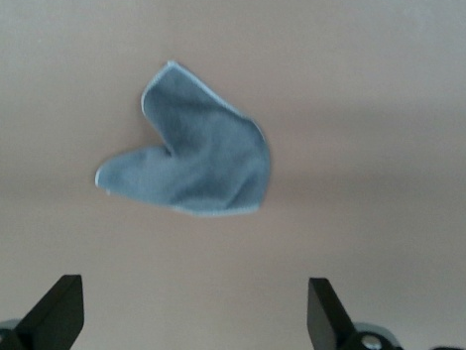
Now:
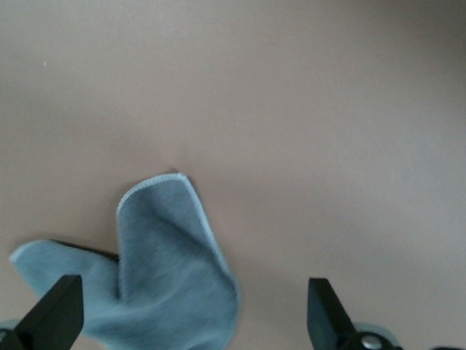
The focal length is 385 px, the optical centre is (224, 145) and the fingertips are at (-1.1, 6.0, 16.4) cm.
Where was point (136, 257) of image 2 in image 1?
[168, 127]
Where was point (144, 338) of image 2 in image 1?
[209, 187]
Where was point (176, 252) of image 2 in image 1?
[195, 113]
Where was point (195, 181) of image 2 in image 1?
[183, 62]
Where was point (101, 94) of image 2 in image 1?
[85, 40]
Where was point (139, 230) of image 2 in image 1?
[161, 111]
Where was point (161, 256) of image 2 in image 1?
[185, 120]
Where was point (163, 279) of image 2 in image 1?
[195, 135]
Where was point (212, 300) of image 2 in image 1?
[240, 138]
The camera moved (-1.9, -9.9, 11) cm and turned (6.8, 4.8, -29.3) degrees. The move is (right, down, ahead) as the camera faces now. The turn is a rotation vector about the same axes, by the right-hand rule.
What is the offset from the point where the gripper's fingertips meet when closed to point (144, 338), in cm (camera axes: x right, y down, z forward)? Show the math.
Same point in image 1: (209, 187)
Lens distortion: small
Without the rotation = (209, 187) rotated by (-6.8, -4.8, 29.3) degrees = (146, 211)
Parallax in y = 211 − 338 = -127 px
Pixels from centre = 211 − 145 = 66 px
Depth = (focal length × move down − pixels from centre × move ahead) / parallax = (385 × (-9.9) − 66 × 11) / (-127) = (-3811.5 − 726) / (-127) = -4537.5 / (-127) = 35.7 cm
Right of the camera ≈ -7.5 cm
Down from the camera ≈ 18.1 cm
From the fingertips = (right, down, depth) − fingertips = (-7.5, 18.1, 35.7) − (-1.1, 6.0, 16.4) = (-6.4, 12.1, 19.3) cm
Would closing now pinch that exact spot? no
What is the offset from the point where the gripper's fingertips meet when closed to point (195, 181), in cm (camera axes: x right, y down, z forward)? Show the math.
Same point in image 1: (183, 62)
Lens distortion: small
Without the rotation = (183, 62) rotated by (-6.8, -4.8, 29.3) degrees = (187, 89)
Parallax in y = 89 − 181 = -92 px
Pixels from centre = 89 − 145 = -56 px
Depth = (focal length × move down − pixels from centre × move ahead) / parallax = (385 × (-9.9) − (-56) × 11) / (-92) = (-3811.5 − (-616)) / (-92) = -3195.5 / (-92) = 34.7 cm
Right of the camera = (x − centre x) × depth / focal length = (195 − 224) × 34.7 / 385 = -2.6 cm
Down from the camera = (y − centre y) × depth / focal length = (181 − 145) × 34.7 / 385 = 3.2 cm
From the fingertips = (right, down, depth) − fingertips = (-2.6, 3.2, 34.7) − (-1.1, 6.0, 16.4) = (-1.5, -2.8, 18.3) cm
Would closing now pinch that exact spot? no
